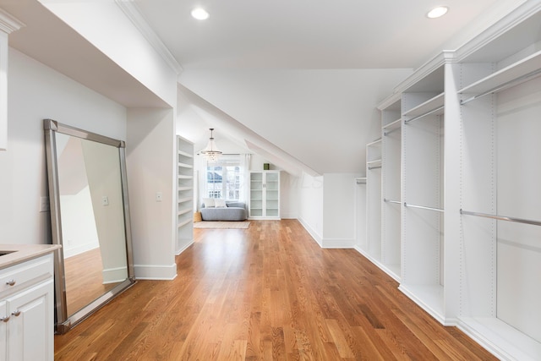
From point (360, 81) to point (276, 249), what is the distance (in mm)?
2967

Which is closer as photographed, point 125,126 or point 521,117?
point 521,117

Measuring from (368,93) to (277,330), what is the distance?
10.4 ft

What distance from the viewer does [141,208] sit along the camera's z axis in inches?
133

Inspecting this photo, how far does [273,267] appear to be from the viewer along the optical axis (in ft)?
12.6

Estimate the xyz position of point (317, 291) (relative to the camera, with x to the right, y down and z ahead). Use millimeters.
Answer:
(504, 1190, 3006)

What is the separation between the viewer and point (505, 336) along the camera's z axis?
2.01 m

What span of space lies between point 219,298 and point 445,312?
2020mm

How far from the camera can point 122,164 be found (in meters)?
3.22

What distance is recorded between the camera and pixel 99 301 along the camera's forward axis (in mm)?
2611

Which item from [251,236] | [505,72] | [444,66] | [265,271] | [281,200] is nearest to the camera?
[505,72]

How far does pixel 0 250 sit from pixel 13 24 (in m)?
1.26

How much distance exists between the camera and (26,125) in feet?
6.79

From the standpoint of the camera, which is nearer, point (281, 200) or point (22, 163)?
point (22, 163)

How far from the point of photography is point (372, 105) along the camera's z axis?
156 inches

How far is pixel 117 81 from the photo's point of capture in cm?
254

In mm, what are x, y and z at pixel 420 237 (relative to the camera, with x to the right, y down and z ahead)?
(1613, 618, 3008)

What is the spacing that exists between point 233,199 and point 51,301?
7.98m

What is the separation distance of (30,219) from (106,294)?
1.06m

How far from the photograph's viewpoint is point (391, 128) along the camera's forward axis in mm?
3611

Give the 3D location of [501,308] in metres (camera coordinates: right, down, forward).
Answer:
(1.85, 1.02, 2.23)

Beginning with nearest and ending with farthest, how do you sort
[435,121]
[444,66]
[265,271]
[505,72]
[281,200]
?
[505,72]
[444,66]
[435,121]
[265,271]
[281,200]

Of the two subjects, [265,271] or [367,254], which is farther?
[367,254]
